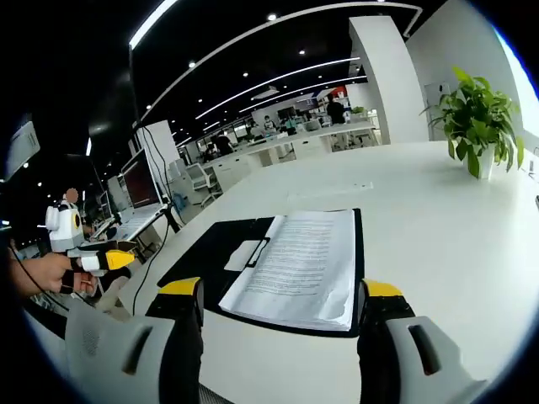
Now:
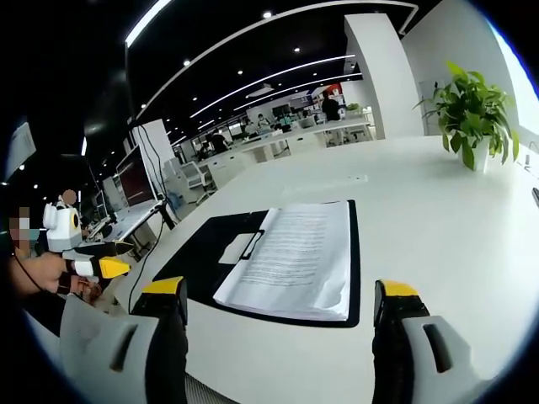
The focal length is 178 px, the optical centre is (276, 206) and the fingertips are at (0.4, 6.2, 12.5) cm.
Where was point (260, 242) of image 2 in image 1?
[266, 250]
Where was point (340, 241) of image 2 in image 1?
[345, 252]
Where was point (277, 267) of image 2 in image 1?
[282, 276]
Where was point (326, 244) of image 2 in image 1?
[331, 254]
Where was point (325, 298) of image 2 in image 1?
[329, 309]
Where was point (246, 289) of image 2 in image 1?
[251, 298]
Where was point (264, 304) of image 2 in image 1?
[269, 313]
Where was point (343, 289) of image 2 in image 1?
[347, 301]
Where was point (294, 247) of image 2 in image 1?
[299, 257]
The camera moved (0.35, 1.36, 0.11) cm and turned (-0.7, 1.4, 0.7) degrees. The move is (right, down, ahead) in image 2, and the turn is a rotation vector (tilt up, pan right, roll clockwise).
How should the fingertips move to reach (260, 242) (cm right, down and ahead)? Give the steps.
Match in image 1: (266, 250)
Lens distortion: small
Without the rotation = (266, 250) rotated by (0.7, -1.4, -0.7) degrees = (262, 248)
Parallax in y = 248 - 242 = 6 px, too small to triangulate
Depth by eye: about 37.2 cm
Right of the camera: about -3.4 cm
Down from the camera: about 7.8 cm
Offset = (right, down, depth) - fingertips = (-3.4, 7.8, 37.2) - (0.4, 6.2, 12.5) = (-3.8, 1.6, 24.7) cm
If I closed now, would that point be between the fingertips? no
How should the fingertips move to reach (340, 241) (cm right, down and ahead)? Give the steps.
Match in image 1: (345, 252)
Lens distortion: small
Without the rotation = (345, 252) rotated by (0.7, -1.4, -0.7) degrees = (340, 248)
Parallax in y = 248 - 241 = 7 px, too small to triangulate
Depth by eye: about 29.9 cm
Right of the camera: about 11.4 cm
Down from the camera: about 6.4 cm
Offset = (right, down, depth) - fingertips = (11.4, 6.4, 29.9) - (0.4, 6.2, 12.5) = (11.0, 0.2, 17.4) cm
If I closed now, would that point be between the fingertips? no
